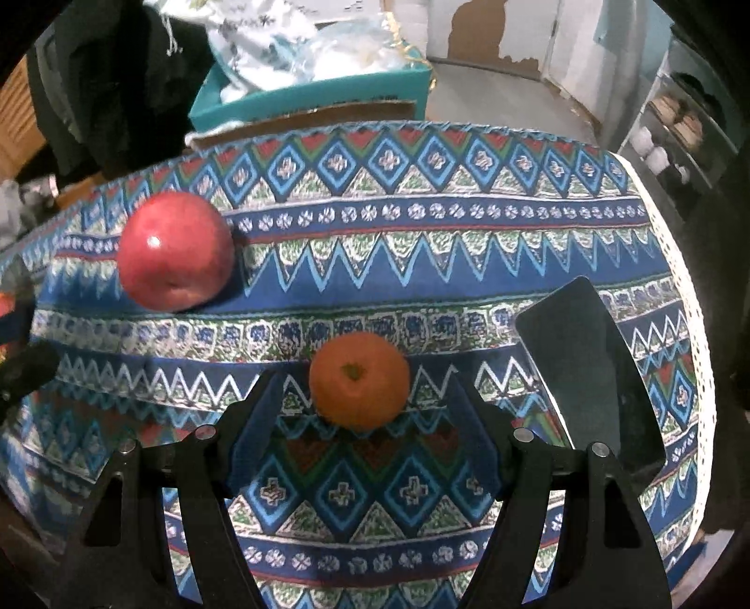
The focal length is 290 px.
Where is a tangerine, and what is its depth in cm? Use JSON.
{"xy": [360, 383], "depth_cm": 10.9}
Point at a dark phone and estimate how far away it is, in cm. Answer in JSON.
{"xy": [581, 358], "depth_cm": 13.2}
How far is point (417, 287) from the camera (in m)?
0.166
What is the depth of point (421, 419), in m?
0.138
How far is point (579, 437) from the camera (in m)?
0.115
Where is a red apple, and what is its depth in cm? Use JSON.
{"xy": [176, 256], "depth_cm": 11.4}
